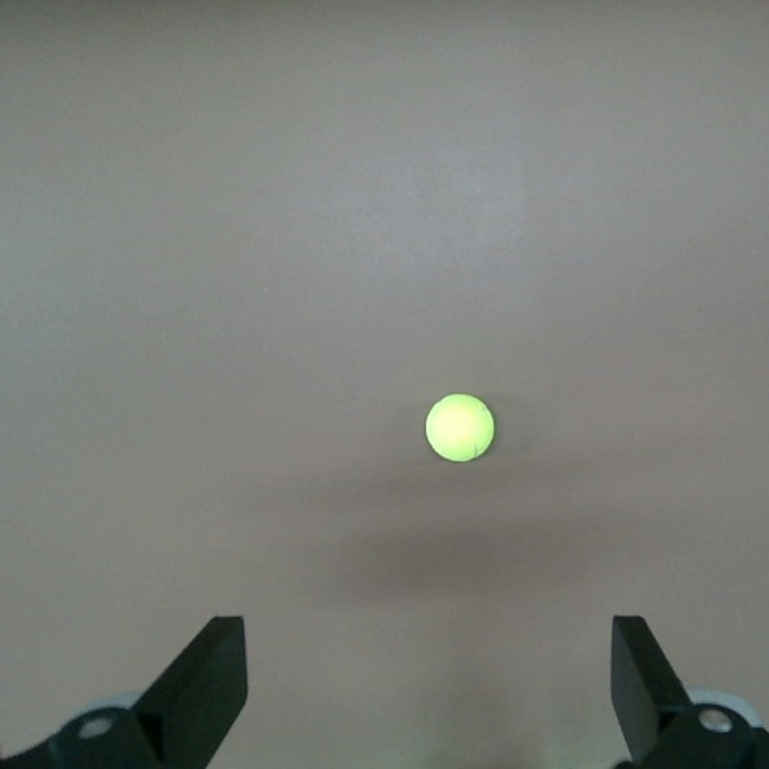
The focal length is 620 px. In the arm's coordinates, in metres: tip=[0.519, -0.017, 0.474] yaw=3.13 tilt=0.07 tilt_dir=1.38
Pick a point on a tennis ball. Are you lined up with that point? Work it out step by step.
Tennis ball: at (458, 425)
Going straight down, the gripper lands at: (465, 378)
Offset right in the picture ≈ -0.006 m
Offset up in the picture ≈ -0.038 m
Picture right, in the arm's axes = (cos(yaw), sin(yaw)) = (cos(3.13), sin(3.13)) = (-1.000, 0.012)
Picture up, in the arm's axes = (-sin(yaw), cos(yaw)) = (-0.012, -1.000)
Move = offset right · picture right + offset up · picture up = -0.006 · (-1.000, 0.012) + (-0.038) · (-0.012, -1.000) = (0.006, 0.038) m
Target = tip + move = (0.519, -0.017) + (0.006, 0.038) = (0.525, 0.021) m
Distance to move = √(0.006² + 0.038²) = 0.038 m
Lined up (within 0.02 m)? 0.038 ≥ 0.02, so no
